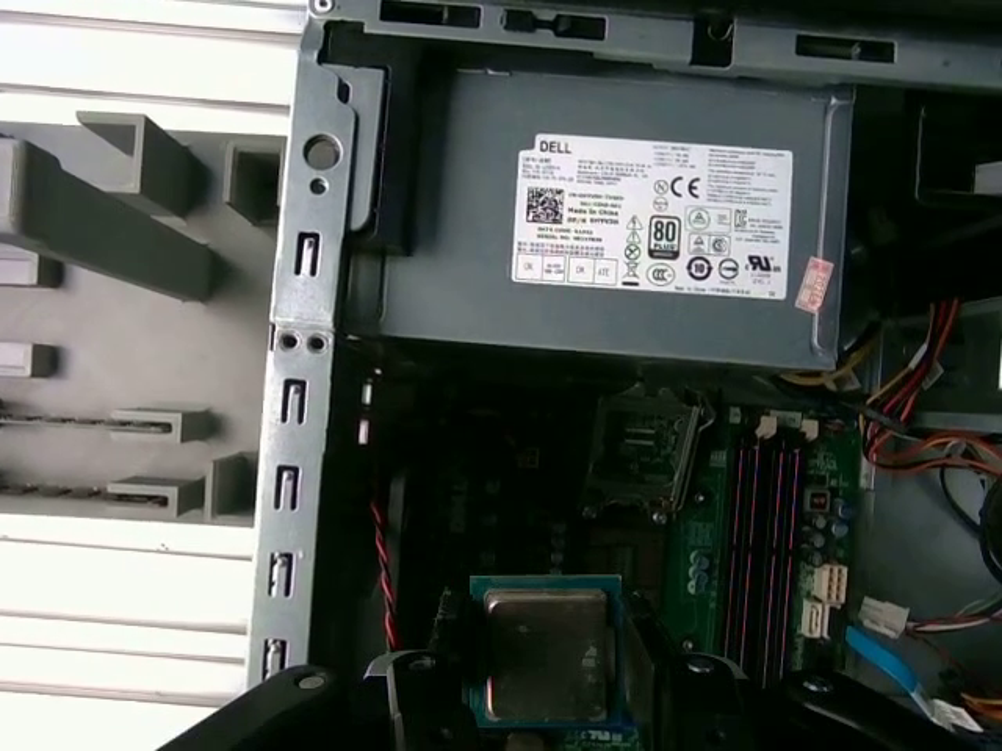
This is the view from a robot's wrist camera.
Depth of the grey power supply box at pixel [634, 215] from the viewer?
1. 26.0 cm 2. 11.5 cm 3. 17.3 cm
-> 3.
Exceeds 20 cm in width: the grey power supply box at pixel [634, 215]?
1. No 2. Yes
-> 1.
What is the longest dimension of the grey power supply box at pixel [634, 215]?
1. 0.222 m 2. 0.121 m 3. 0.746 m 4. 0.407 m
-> 2.
